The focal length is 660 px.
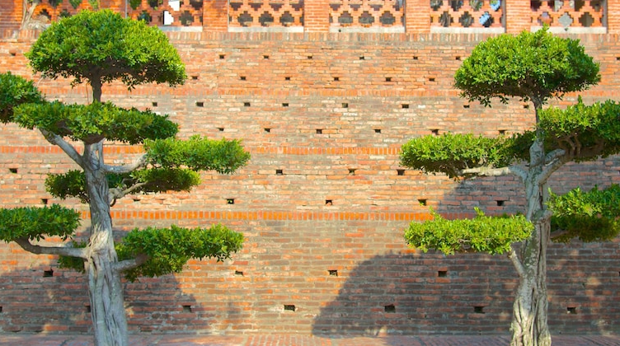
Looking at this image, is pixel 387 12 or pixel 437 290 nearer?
pixel 437 290

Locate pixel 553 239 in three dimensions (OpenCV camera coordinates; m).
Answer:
(2.71, 0.74, 7.38)

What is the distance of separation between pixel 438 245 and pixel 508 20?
6267 mm

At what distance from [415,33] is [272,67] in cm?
255

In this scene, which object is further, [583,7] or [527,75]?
[583,7]

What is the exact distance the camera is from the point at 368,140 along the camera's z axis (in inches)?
428

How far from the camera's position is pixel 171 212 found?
1030 centimetres

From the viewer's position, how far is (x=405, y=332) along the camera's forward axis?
10093mm

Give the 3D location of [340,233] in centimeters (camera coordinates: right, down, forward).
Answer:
(47, 94, 1033)

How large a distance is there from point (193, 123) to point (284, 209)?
83.3 inches

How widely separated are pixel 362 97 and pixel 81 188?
205 inches

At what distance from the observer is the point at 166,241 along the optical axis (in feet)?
23.4

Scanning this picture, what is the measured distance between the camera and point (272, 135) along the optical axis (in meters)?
10.9

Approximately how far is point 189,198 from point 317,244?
7.03 ft

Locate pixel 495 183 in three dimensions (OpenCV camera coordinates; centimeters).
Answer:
(295, 16, 1055)

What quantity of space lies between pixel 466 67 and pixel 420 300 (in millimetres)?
4341

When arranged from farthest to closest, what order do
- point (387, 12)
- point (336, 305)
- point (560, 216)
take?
point (387, 12), point (336, 305), point (560, 216)

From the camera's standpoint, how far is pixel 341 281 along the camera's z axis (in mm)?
10183

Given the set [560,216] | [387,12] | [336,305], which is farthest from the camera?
[387,12]

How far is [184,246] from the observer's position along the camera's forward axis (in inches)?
280

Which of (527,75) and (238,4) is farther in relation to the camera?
(238,4)

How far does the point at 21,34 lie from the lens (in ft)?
36.8

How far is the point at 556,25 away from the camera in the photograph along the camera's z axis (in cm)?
1216
